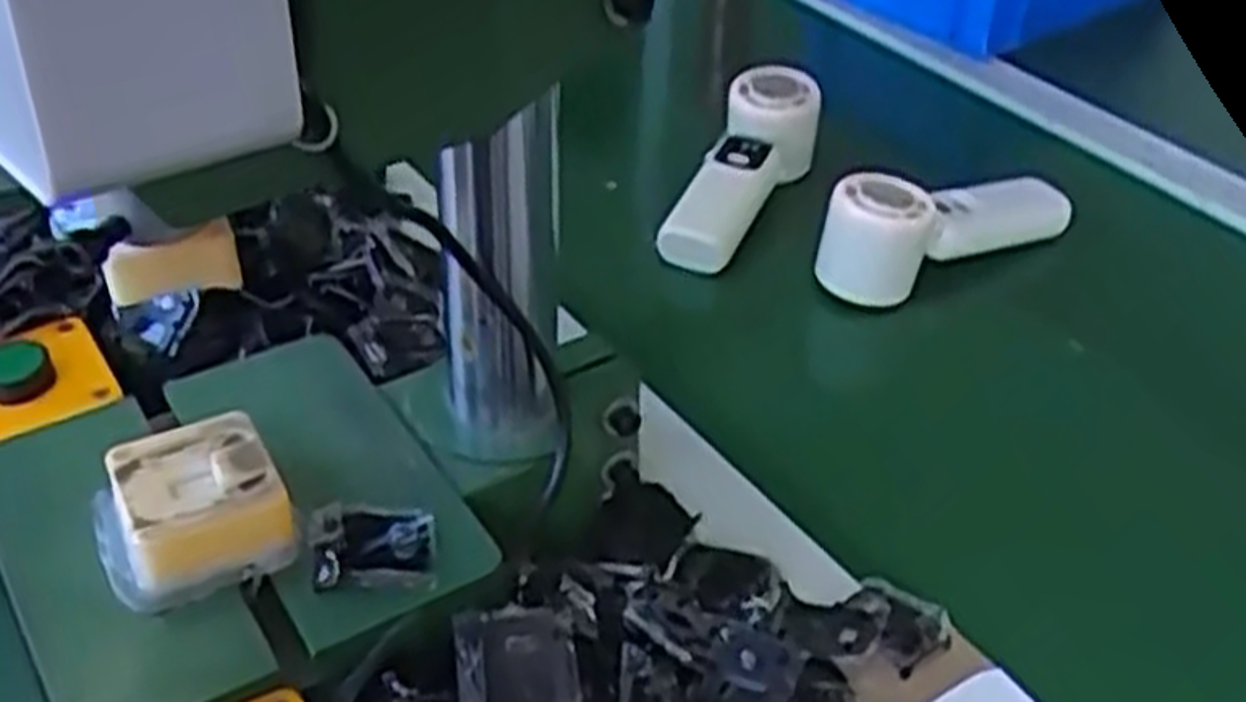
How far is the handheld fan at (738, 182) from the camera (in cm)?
76.0
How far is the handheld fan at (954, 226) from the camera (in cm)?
71.7
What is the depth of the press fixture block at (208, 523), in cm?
45.7
